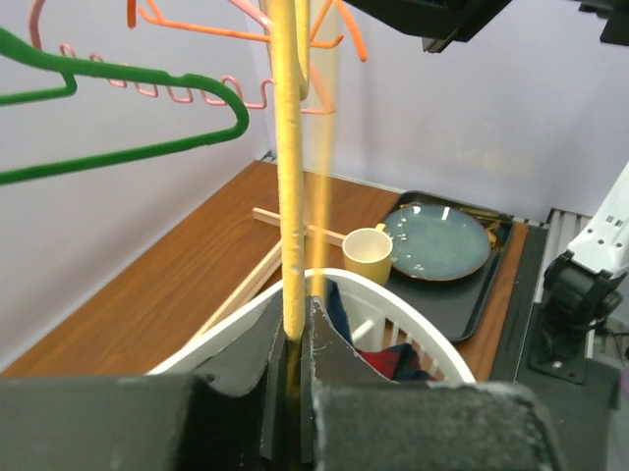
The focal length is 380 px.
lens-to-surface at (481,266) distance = 67.6 cm
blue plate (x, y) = (436,241)
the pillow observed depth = Not in frame
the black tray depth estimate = 64.3 cm
